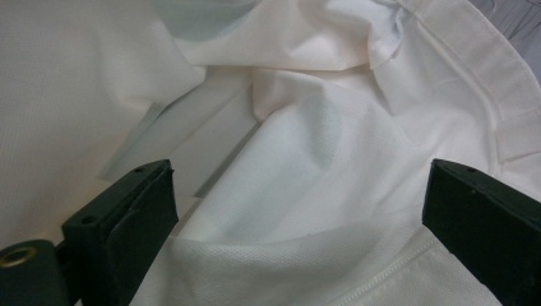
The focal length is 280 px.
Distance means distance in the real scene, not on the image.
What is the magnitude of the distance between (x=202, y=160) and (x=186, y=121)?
1.22 inches

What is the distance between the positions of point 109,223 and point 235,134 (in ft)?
0.45

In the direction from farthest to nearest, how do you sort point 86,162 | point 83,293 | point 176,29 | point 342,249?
1. point 176,29
2. point 86,162
3. point 342,249
4. point 83,293

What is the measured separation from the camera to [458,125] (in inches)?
6.78

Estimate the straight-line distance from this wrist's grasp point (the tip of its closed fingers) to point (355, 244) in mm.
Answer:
37

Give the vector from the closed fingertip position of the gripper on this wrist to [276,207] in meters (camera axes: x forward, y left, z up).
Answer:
(0.044, 0.006, -0.023)

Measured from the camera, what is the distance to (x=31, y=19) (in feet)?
0.37

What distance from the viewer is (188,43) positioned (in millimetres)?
173

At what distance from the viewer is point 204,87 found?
20.4 cm

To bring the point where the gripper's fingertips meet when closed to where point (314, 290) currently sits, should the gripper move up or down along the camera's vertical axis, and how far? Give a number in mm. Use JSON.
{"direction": "down", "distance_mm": 47}

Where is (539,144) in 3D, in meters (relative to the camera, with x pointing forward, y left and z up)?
(0.129, -0.126, 0.004)

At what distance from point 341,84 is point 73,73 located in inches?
7.29

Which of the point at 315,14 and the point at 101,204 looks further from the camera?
the point at 315,14

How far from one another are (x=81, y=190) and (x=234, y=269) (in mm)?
90

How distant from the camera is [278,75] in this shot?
0.19 m

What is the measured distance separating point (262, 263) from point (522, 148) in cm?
13.8

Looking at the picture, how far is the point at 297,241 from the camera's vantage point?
0.10 meters

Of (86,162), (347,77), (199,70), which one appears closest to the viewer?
(86,162)

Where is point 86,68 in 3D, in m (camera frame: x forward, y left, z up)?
(0.124, 0.083, 0.038)

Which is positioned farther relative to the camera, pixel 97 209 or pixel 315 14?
pixel 315 14

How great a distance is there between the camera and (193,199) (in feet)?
0.55

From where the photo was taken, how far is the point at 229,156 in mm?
186

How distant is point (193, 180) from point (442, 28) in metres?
0.19

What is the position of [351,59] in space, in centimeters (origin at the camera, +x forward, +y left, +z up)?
(22.4, -6.6, 7.6)

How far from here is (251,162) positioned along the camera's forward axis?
0.17 metres

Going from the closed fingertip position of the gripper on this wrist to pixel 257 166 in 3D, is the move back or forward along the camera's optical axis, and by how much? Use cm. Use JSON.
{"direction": "forward", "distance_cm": 5.6}
